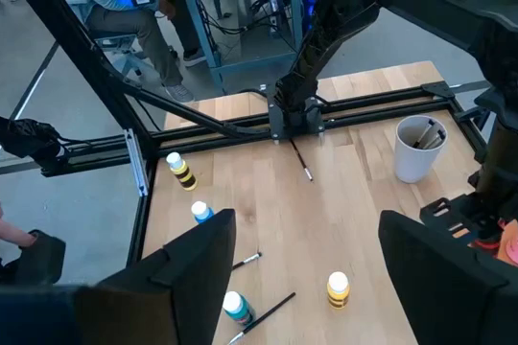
real length of the cup near (413,159)? Use m. Reply in plain English.

Roughly 0.130m.

How far into the scene is the white cap near (337,281), counting from the camera? Use m. Reply in plain English.

Approximately 0.442m.

Tell me if the cup near (413,159) is wider than 0.2m. Yes or no?

No

